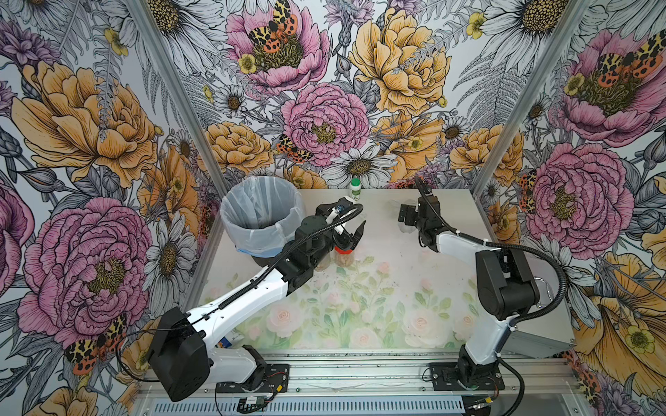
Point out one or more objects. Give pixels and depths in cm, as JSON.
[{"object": "black trash bin with liner", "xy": [261, 215], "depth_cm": 98.2}, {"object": "blue white small packet", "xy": [223, 343], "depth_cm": 78.7}, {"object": "aluminium front rail frame", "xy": [319, 386], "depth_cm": 74.5}, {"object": "small green-cap white bottle", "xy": [356, 183], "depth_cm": 114.9}]
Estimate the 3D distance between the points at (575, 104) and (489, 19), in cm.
34.9
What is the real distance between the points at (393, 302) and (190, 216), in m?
0.81
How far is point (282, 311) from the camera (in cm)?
87.8
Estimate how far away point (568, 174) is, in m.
0.78
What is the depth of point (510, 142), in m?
1.03
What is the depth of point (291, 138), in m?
1.06
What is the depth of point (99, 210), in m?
0.61
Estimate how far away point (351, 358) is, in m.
0.82
